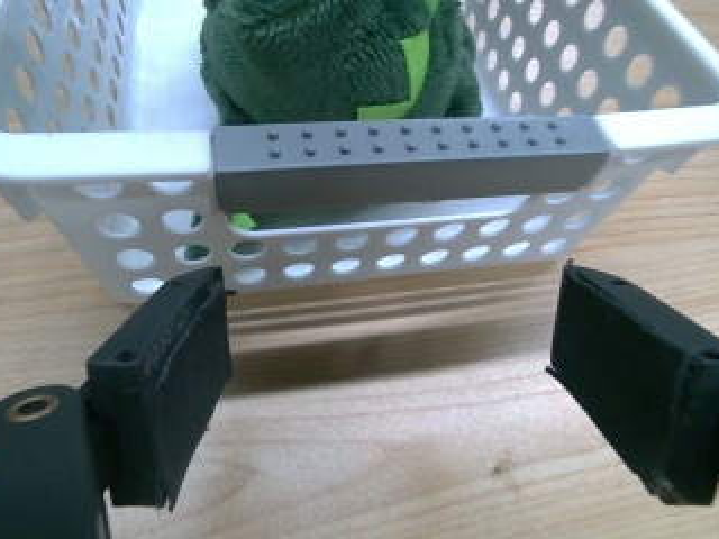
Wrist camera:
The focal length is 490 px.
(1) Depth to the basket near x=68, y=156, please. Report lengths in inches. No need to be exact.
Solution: Its depth is about 3 in.
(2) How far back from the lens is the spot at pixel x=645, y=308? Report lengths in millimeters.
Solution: The depth is 83 mm.
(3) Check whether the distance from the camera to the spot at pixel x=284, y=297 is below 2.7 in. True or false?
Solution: false
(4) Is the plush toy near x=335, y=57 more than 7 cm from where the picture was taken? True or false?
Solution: true
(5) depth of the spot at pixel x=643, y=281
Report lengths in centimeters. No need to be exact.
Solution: 18 cm or so.
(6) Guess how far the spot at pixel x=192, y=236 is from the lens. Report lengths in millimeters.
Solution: I'd say 113 mm.
